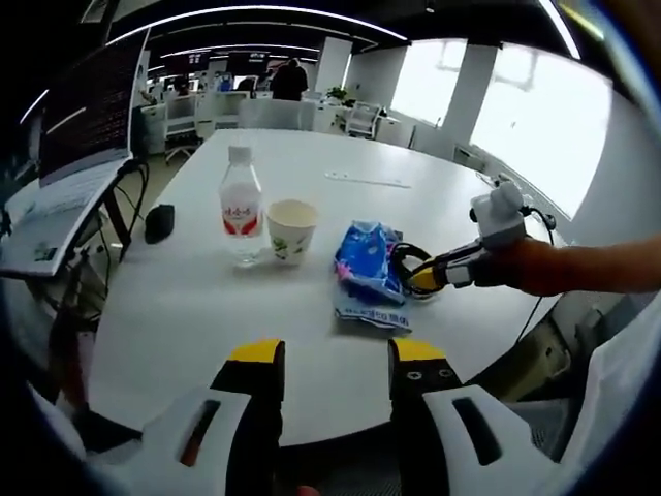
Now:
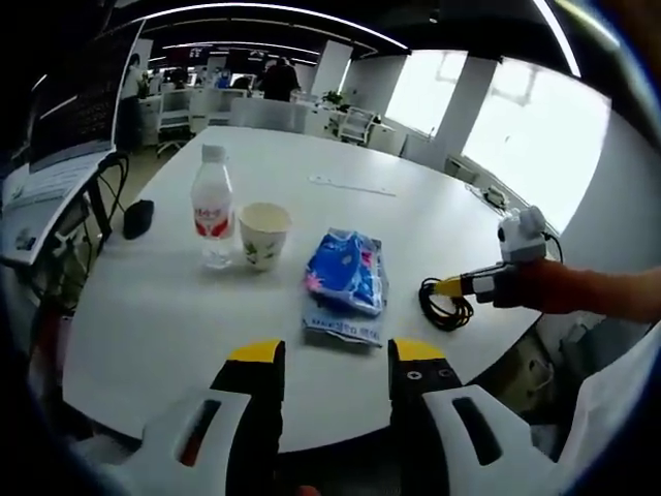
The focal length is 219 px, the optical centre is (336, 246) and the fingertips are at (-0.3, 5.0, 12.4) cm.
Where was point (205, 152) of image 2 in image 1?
[231, 153]
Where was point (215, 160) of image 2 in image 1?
[242, 160]
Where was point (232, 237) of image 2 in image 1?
[261, 234]
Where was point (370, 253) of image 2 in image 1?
[392, 244]
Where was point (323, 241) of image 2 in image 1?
[348, 233]
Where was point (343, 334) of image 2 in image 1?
[375, 320]
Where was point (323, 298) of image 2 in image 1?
[355, 287]
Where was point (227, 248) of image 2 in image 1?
[256, 245]
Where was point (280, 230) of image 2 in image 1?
[310, 225]
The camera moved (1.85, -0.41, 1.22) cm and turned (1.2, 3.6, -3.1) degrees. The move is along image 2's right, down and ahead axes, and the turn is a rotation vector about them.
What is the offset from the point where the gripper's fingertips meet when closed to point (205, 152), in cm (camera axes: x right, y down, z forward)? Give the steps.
Match in image 1: (231, 153)
Lens distortion: too large to triangulate
Estimated depth ≈ 18.2 cm
Right of the camera ≈ -13.7 cm
Down from the camera ≈ -9.8 cm
Offset = (right, down, depth) - fingertips = (-13.7, -9.8, 18.2) - (-0.3, 5.0, 12.4) = (-13.4, -14.8, 5.8) cm
Would closing now pinch that exact spot? no
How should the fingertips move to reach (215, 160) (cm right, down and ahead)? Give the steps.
Match in image 1: (242, 160)
Lens distortion: too large to triangulate
Estimated depth ≈ 19.1 cm
Right of the camera ≈ -12.7 cm
Down from the camera ≈ -9.0 cm
Offset = (right, down, depth) - fingertips = (-12.7, -9.0, 19.1) - (-0.3, 5.0, 12.4) = (-12.4, -14.0, 6.7) cm
Would closing now pinch that exact spot? no
